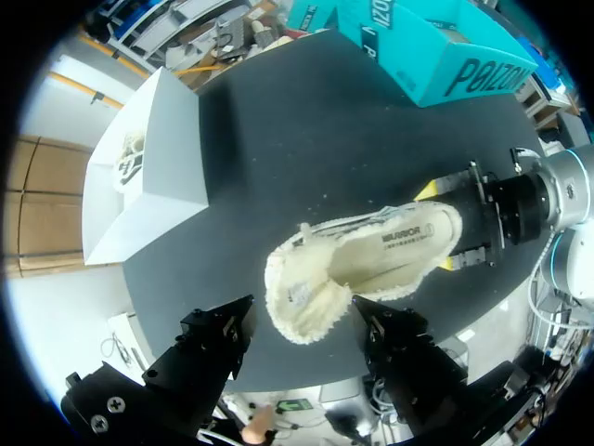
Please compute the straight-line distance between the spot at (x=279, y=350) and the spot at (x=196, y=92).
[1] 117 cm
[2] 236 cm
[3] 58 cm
3

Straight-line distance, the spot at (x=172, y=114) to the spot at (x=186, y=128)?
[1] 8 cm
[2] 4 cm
2

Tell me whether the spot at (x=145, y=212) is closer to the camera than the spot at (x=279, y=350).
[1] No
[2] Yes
2

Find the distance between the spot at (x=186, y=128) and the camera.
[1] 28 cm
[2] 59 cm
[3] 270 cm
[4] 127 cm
1

